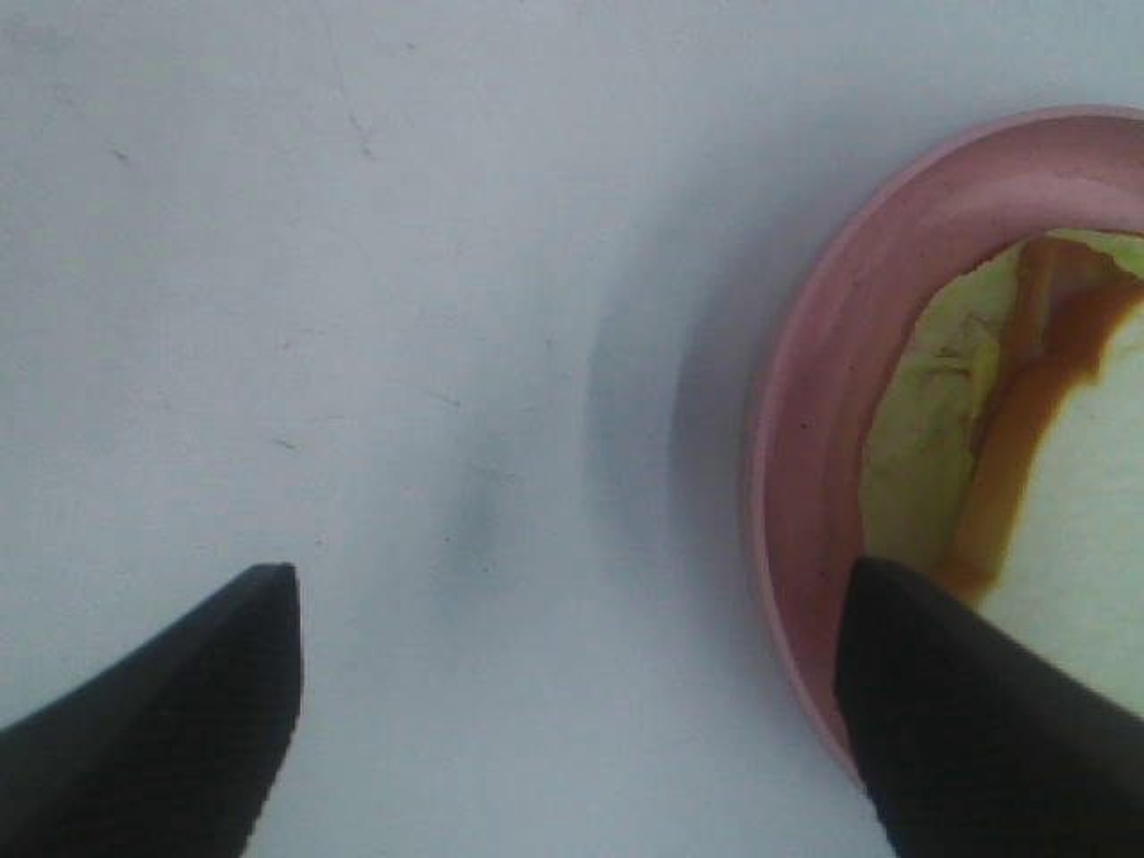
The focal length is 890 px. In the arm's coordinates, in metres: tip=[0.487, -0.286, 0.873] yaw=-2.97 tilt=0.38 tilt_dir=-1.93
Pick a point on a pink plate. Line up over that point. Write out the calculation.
Pink plate: at (1023, 174)
Where the gripper would land: (473, 493)
Offset right in the image ≈ 0.151 m
Offset up in the image ≈ 0.087 m
Image right, in the arm's axes = (cos(yaw), sin(yaw)) = (cos(-2.97), sin(-2.97)) = (-0.985, -0.171)
Image up, in the arm's axes = (-sin(yaw), cos(yaw)) = (0.171, -0.985)
Move = offset right * image right + offset up * image up = 0.151 * (-0.985, -0.171) + 0.087 * (0.171, -0.985) = (-0.134, -0.112) m
Goal = tip + move = (0.487, -0.286) + (-0.134, -0.112) = (0.353, -0.398) m
Distance to move = sqrt((-0.134)^2 + (-0.112)^2) = 0.175 m
Lined up before moving (within 0.02 m)? 0.175 >= 0.02, so no
